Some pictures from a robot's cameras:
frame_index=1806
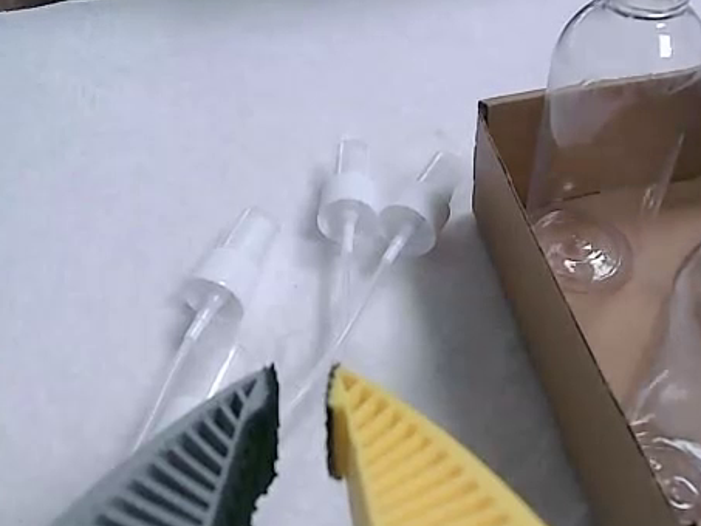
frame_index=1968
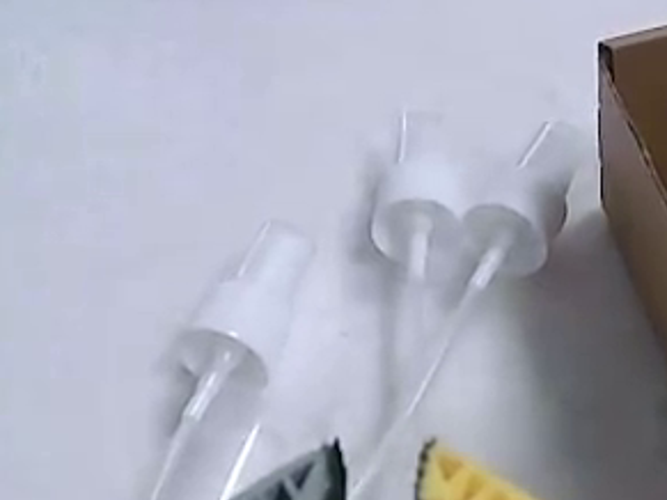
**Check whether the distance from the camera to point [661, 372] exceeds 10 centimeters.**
Yes.

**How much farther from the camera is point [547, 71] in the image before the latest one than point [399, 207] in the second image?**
8.2 centimeters.

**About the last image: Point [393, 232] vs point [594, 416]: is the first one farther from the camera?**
Yes.

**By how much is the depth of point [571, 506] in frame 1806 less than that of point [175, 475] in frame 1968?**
3.9 centimeters.

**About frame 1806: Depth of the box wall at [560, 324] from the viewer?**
19.5 centimeters.

